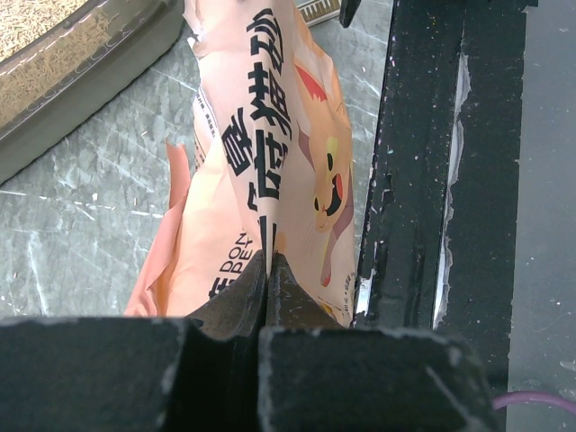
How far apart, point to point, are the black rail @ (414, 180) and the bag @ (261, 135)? Roughly 0.208 m.
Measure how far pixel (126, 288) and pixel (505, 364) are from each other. Roughly 0.317 m.
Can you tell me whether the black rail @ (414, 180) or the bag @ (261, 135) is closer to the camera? The bag.
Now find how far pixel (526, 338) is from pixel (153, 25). Roughly 0.391 m.
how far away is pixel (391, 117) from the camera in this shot Roughly 0.312 m.
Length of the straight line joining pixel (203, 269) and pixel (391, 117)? Roughly 0.225 m.
